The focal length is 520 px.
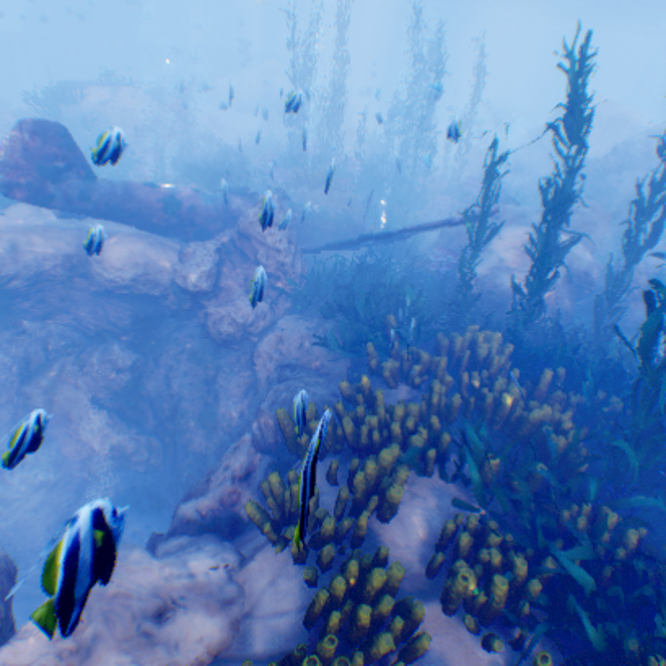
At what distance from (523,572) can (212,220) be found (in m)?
11.2

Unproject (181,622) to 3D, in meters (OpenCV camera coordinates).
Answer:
(-1.34, 2.53, 4.64)

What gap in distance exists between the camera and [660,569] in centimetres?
521

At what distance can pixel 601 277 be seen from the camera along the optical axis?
15.0m

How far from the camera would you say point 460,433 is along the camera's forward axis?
21.8 feet

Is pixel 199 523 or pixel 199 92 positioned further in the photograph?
pixel 199 92

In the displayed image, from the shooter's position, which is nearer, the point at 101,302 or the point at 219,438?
the point at 219,438

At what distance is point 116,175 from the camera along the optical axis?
855 inches

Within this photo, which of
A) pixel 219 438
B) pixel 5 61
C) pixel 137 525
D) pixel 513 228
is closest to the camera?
pixel 219 438

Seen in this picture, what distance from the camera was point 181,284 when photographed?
11004 millimetres

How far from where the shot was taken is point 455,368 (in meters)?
9.25

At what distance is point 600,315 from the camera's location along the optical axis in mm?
10919

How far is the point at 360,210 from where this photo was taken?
1938 cm

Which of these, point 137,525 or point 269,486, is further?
point 137,525

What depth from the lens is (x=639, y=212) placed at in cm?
974

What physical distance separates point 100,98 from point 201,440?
2192cm

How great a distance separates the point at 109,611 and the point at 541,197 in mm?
8142

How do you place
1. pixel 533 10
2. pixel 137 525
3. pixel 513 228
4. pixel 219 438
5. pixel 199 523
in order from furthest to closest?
pixel 533 10 > pixel 137 525 > pixel 513 228 > pixel 219 438 > pixel 199 523

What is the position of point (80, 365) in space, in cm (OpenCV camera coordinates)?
(-632, 79, 1282)

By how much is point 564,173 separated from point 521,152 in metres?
29.7

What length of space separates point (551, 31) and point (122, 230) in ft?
216

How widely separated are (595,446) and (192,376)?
8426mm

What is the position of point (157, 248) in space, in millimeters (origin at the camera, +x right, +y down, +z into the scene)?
(-4337, -2099, 12553)
